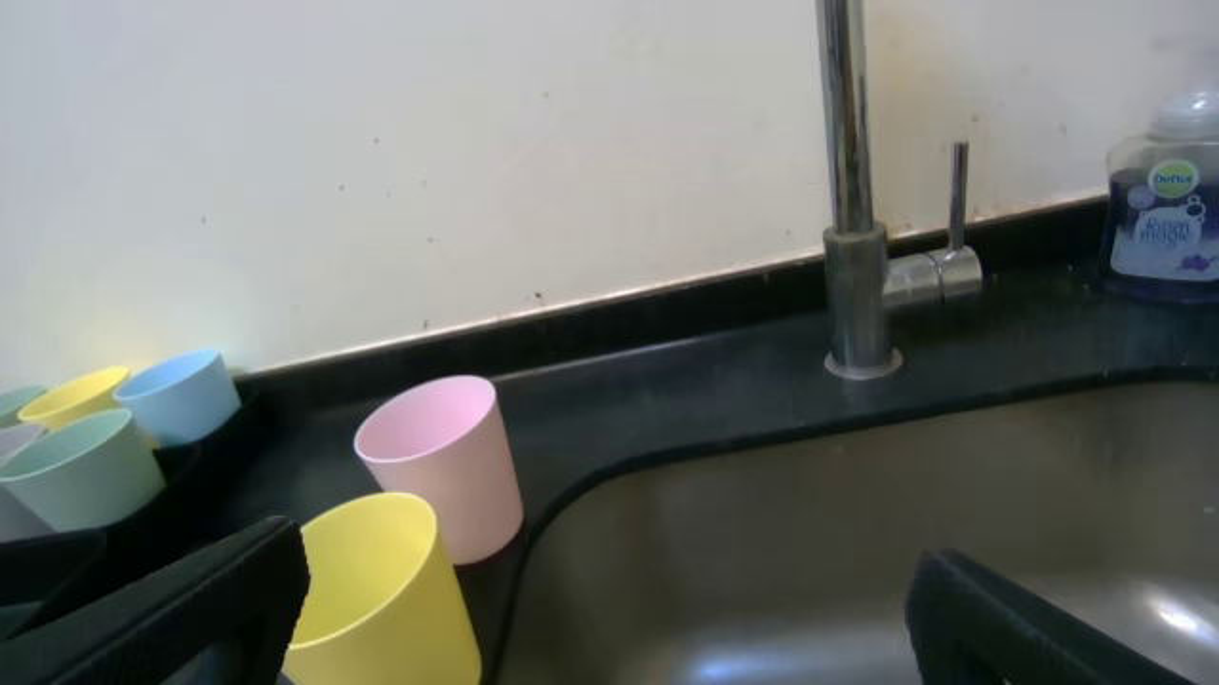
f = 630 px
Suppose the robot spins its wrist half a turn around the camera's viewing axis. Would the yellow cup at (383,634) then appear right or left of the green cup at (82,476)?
left
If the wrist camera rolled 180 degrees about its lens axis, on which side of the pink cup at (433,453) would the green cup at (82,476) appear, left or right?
right
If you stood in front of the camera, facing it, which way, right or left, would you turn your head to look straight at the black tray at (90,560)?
right
